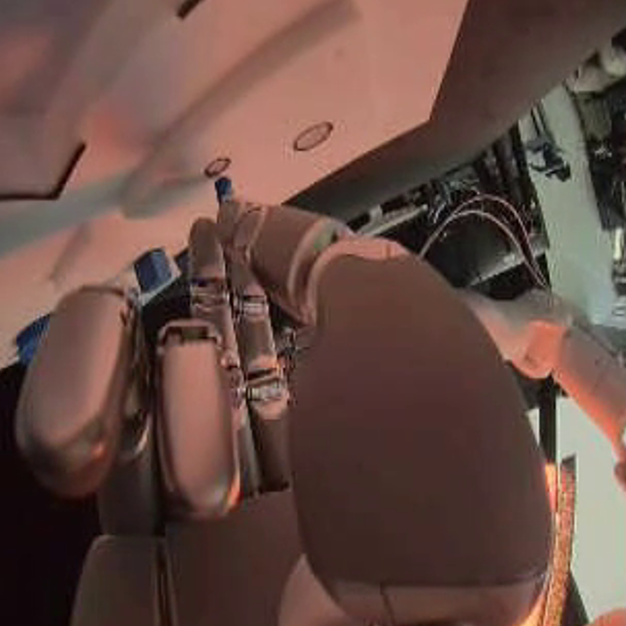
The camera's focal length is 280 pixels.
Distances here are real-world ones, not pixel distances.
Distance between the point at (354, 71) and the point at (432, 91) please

~8.7 centimeters.

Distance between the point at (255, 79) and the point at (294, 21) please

~2.0 centimeters.

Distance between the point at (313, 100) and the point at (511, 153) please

~62.3 centimeters.

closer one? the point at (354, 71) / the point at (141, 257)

The point at (354, 71).

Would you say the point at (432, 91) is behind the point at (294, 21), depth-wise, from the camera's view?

Yes.

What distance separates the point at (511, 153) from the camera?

~49.4 centimeters.

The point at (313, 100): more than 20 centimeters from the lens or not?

No.

